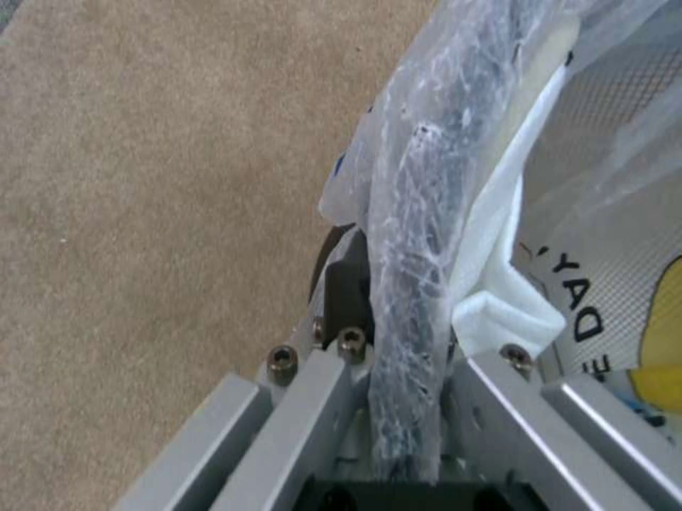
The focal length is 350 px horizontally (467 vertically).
What depth does the camera see the spot at pixel <164, 380> at? Tell me briefly. -> Looks like 34.4 cm.
Compare the depth of the spot at pixel <518, 389> and the spot at pixel <45, 369>. Which is farther? Tell me briefly. -> the spot at pixel <45, 369>
How far is the spot at pixel <413, 357> from where the picture was taken? Tell me briefly. -> Roughly 9.4 cm.
Could you estimate how far the spot at pixel <144, 61> is from the camera? Tell me briefly. -> Roughly 42.7 cm from the viewpoint.
which of the spot at pixel <206, 29> and the spot at pixel <57, 368> does the camera see from farther away
Tell me briefly. -> I think the spot at pixel <206, 29>.
In three-dimensional space, how far apart are the spot at pixel <164, 380> and the spot at pixel <144, 61>? Tell me briefly. -> Roughly 29.7 cm in a straight line.
Distance from the spot at pixel <518, 389> to the spot at pixel <413, 357>? Tell me briefly. -> Looks like 2.6 cm.
